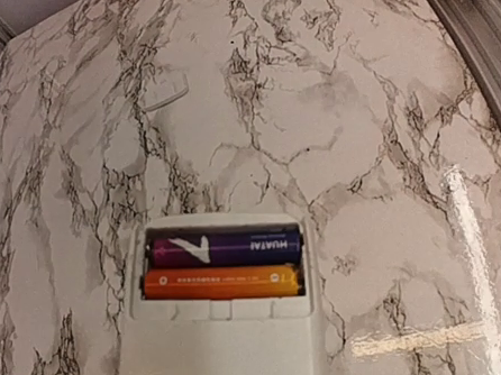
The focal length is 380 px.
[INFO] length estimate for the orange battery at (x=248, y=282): 4.2 centimetres
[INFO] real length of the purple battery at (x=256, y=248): 4.3 centimetres
